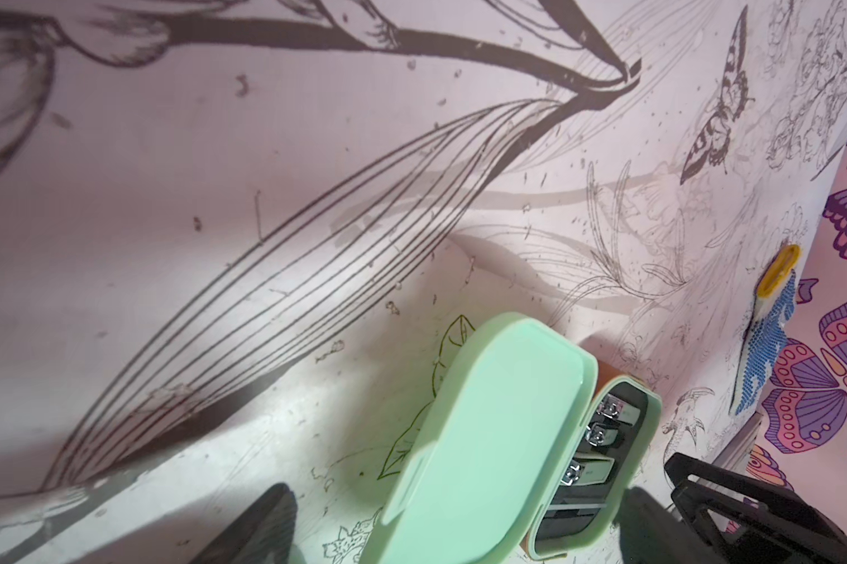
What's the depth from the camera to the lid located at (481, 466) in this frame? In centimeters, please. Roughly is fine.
14cm
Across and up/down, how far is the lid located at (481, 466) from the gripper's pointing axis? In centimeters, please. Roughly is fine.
right: 1cm, down: 3cm
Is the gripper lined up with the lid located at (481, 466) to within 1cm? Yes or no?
no
